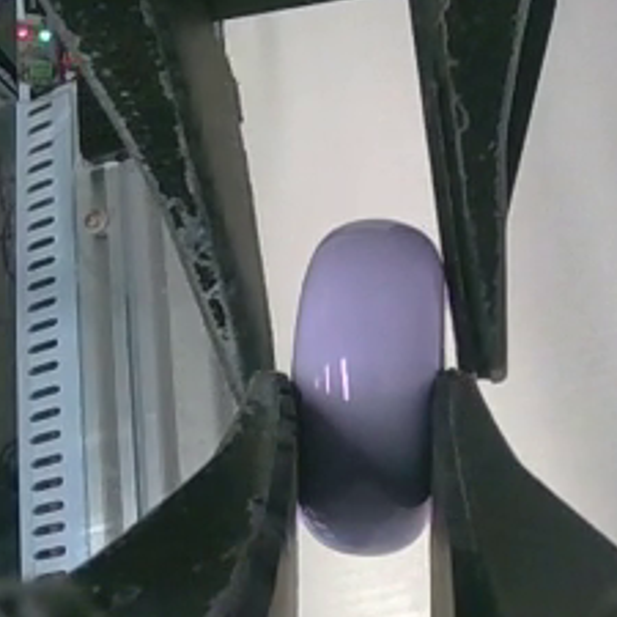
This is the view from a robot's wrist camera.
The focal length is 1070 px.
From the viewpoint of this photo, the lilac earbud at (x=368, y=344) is one hundred thirty-eight millimetres away.
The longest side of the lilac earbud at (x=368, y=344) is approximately forty-six millimetres.
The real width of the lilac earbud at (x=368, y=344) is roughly seventeen millimetres.
